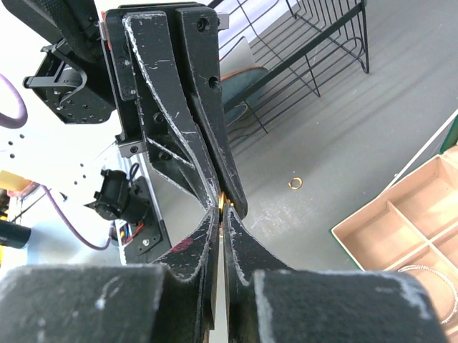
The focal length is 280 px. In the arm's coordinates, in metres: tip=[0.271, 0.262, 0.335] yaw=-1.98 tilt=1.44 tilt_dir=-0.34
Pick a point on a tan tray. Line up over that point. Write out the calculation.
Tan tray: at (408, 226)
Spot straight below the gripper: (331, 294)
Gap right in the picture ≈ 0.116 m
Gap up in the picture ≈ 0.071 m
Picture right, in the arm's axes = (cos(yaw), sin(yaw)) = (cos(-1.98), sin(-1.98)) = (-0.398, -0.917)
Picture up, in the arm's axes = (-sin(yaw), cos(yaw)) = (0.917, -0.398)
Move = gap right × picture right + gap up × picture up = 0.116 × (-0.398, -0.917) + 0.071 × (0.917, -0.398) = (0.019, -0.135) m
Target = tip + move = (0.271, 0.262) + (0.019, -0.135) = (0.290, 0.127) m
Distance to move = √(0.019² + (-0.135)²) = 0.136 m
Lined up before the move (within 0.02 m)? 0.136 ≥ 0.02, so no
